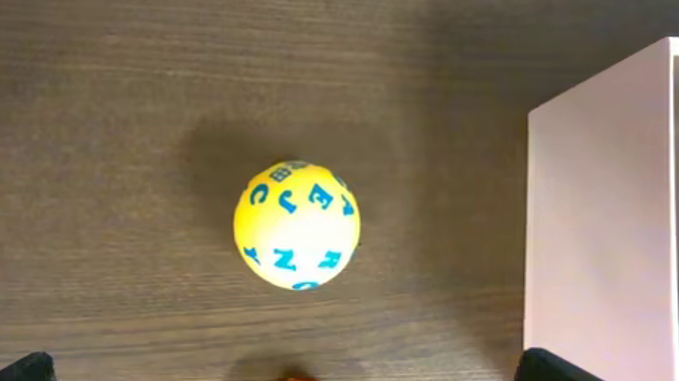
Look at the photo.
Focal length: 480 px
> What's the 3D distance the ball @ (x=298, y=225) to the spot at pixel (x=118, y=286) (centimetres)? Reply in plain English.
The distance separating the ball @ (x=298, y=225) and the spot at pixel (x=118, y=286) is roughly 11.9 cm.
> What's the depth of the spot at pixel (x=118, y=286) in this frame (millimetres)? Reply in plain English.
The spot at pixel (x=118, y=286) lies at roughly 261 mm from the camera.
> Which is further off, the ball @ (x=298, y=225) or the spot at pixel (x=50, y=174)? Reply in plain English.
Ranking the ball @ (x=298, y=225) and the spot at pixel (x=50, y=174) by depth, the farther comes out as the spot at pixel (x=50, y=174).
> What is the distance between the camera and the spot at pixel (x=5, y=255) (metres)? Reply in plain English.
The spot at pixel (x=5, y=255) appears at a camera distance of 0.251 m.
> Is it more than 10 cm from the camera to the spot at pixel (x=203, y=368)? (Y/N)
Y
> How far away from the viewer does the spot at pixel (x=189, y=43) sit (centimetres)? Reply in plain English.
The estimated depth of the spot at pixel (x=189, y=43) from the camera is 29.6 cm.
